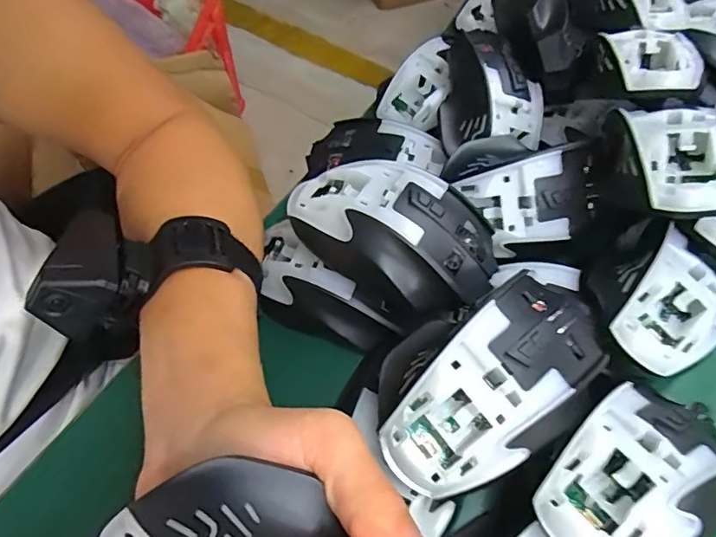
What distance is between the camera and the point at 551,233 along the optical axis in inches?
11.71

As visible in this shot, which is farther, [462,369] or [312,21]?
[312,21]

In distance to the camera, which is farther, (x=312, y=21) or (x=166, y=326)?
(x=312, y=21)

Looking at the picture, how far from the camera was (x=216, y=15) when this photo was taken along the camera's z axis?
1.258 m

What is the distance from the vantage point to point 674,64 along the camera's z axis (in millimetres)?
286

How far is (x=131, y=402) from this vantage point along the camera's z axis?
0.310m

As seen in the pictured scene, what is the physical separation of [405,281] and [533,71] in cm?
19.4

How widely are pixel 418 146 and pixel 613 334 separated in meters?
0.171

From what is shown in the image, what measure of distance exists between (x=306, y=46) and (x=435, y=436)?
6.008 ft

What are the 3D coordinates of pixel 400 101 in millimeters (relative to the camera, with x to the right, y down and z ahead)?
(33, -126, 391)

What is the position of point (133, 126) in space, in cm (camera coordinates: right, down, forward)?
(-12.6, -8.0, 30.0)

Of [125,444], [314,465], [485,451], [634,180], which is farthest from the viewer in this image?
[125,444]

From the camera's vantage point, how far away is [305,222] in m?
0.275

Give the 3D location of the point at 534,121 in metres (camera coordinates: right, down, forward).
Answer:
(0.120, -0.100, 0.344)

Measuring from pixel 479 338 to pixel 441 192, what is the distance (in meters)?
0.093

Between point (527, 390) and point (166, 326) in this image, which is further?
point (166, 326)

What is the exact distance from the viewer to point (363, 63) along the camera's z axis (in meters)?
1.723

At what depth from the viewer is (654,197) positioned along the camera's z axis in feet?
0.814

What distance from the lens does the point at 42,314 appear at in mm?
232

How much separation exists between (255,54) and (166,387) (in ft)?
5.410

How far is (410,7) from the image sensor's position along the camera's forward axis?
178.0 cm

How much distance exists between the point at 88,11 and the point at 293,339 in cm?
21.1

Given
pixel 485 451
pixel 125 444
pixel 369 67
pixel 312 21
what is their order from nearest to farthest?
pixel 485 451 → pixel 125 444 → pixel 369 67 → pixel 312 21
